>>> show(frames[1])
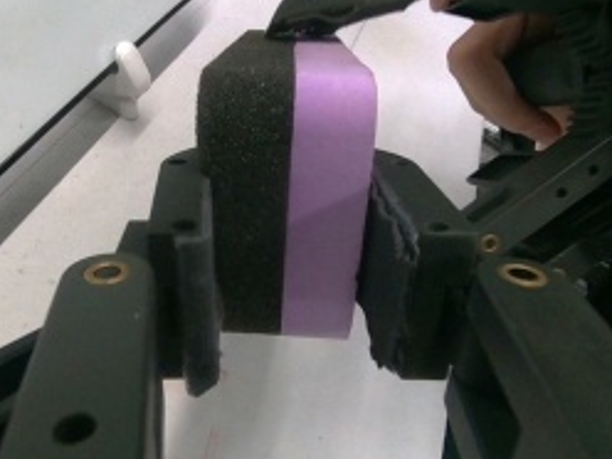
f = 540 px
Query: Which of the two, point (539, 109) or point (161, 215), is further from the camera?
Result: The farther one is point (539, 109).
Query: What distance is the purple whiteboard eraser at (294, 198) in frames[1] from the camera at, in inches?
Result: The depth is 4.0 inches.
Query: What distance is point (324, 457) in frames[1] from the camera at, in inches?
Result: Roughly 7.7 inches.
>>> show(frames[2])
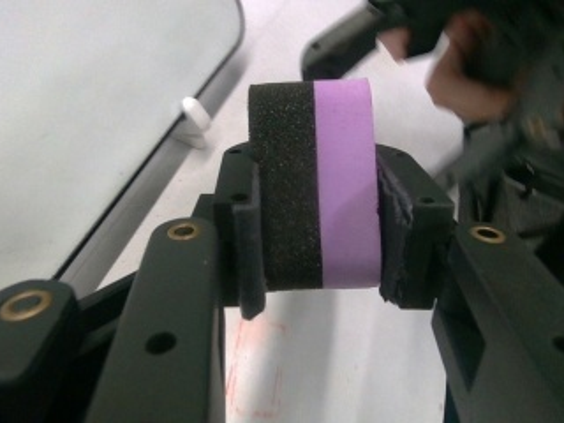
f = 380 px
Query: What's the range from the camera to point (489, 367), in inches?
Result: The depth is 2.4 inches.
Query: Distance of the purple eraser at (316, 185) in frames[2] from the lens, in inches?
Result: Approximately 4.1 inches.
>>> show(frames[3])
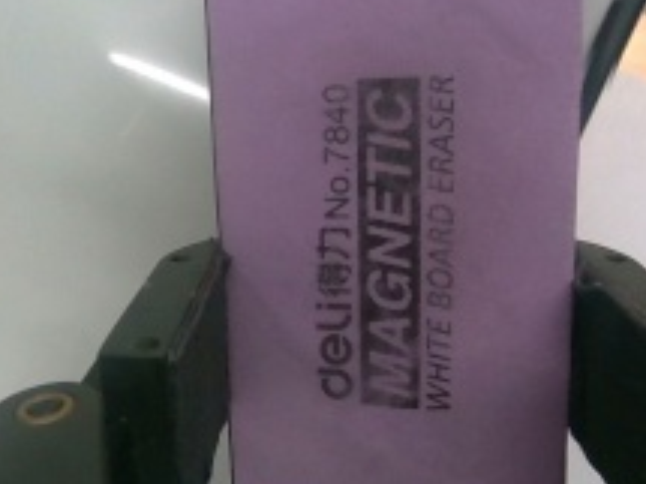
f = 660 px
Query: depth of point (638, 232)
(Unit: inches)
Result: Roughly 10.5 inches.
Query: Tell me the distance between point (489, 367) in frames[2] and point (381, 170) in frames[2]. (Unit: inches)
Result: About 2.3 inches.
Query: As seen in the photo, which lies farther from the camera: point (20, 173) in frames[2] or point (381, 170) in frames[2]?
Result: The farther one is point (20, 173) in frames[2].
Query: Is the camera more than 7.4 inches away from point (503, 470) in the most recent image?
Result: no
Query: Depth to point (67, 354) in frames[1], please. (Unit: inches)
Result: That's 2.3 inches.
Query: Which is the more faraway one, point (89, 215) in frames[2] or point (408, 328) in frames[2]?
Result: Point (408, 328) in frames[2] sits farther back.
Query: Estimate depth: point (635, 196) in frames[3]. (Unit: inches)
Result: Maybe 10.9 inches.
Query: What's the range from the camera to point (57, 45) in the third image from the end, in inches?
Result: Maybe 7.7 inches.
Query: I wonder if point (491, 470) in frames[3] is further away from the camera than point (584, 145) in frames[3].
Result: no
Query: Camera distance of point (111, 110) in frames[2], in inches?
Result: It's roughly 7.6 inches from the lens.
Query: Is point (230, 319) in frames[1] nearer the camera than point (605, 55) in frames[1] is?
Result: yes
